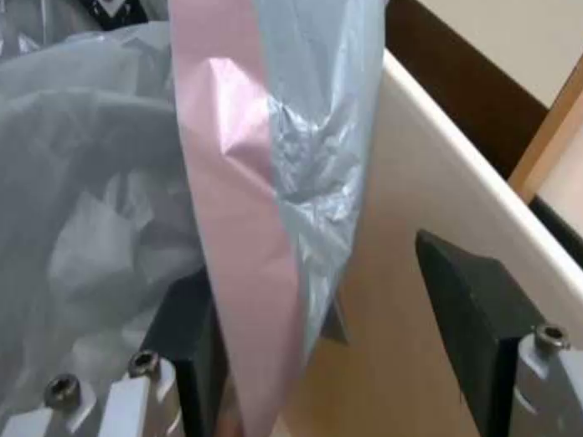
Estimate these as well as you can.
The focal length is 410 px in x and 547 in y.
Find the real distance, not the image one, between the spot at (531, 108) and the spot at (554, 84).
2.3 centimetres

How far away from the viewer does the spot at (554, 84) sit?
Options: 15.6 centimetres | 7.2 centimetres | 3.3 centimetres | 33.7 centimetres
33.7 centimetres

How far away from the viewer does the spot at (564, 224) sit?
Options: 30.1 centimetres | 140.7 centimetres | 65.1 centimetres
65.1 centimetres

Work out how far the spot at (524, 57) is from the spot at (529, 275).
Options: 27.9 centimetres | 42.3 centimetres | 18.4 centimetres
27.9 centimetres

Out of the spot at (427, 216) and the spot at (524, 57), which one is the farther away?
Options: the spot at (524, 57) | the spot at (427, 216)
the spot at (524, 57)

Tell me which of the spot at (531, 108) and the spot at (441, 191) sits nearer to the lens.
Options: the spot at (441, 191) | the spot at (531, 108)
the spot at (441, 191)

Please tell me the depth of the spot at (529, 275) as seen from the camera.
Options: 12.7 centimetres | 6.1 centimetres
12.7 centimetres

